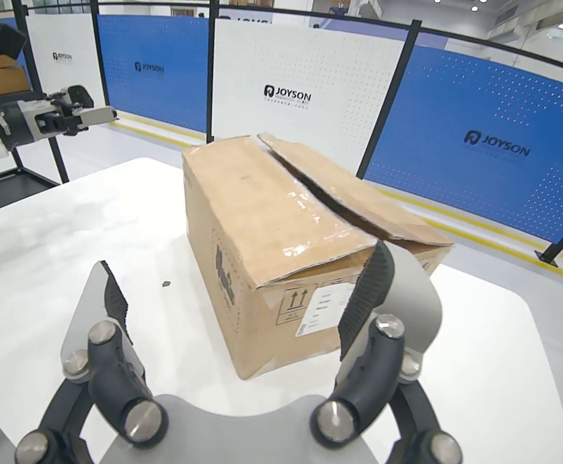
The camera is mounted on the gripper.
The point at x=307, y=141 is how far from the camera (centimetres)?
The depth of the point at x=307, y=141 is 228.0 centimetres.
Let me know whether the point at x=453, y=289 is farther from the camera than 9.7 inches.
yes
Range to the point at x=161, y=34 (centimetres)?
The point at x=161, y=34 lies at roughly 208.2 centimetres from the camera.
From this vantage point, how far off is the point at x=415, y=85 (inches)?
The point at x=415, y=85 is at a depth of 71.8 inches.
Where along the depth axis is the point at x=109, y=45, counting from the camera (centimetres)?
The distance from the camera to the point at x=109, y=45 is 223.0 centimetres.
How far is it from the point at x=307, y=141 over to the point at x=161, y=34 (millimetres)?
From the point at x=307, y=141 to the point at x=161, y=34 it is 1587 millimetres.
